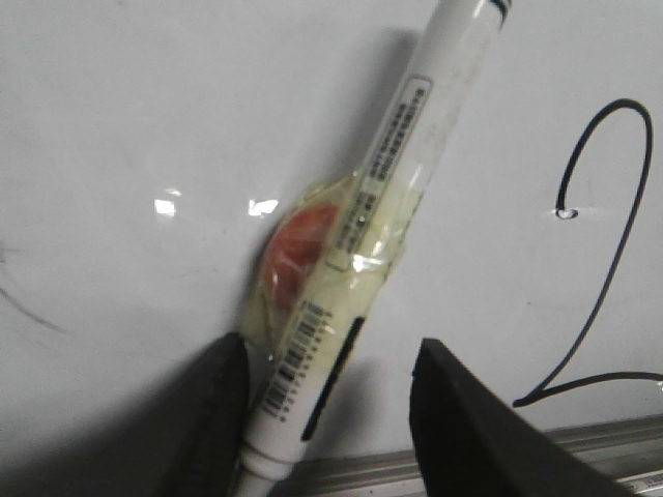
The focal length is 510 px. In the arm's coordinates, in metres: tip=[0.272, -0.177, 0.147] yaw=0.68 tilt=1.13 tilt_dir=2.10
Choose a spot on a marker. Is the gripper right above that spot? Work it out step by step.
Marker: pixel (363, 228)
Where the gripper would land: (330, 373)
Gap right in the picture ~ -0.006 m, ignoring height (the point only appears right of the landing spot because of the viewpoint)
Gap up in the picture ~ 0.014 m
Picture right, in the arm's axes = (cos(yaw), sin(yaw)) = (cos(0.68), sin(0.68)) = (0.778, 0.629)
Picture up, in the arm's axes = (-sin(yaw), cos(yaw)) = (-0.629, 0.778)
Move = gap right * picture right + gap up * picture up = -0.006 * (0.778, 0.629) + 0.014 * (-0.629, 0.778) = (-0.013, 0.007) m
New position = tip + move = (0.272, -0.177) + (-0.013, 0.007) = (0.259, -0.170) m
Length of the move = sqrt((-0.013)**2 + 0.007**2) = 0.015 m
Lined up (within 0.02 m)? 0.015 < 0.02, so yes
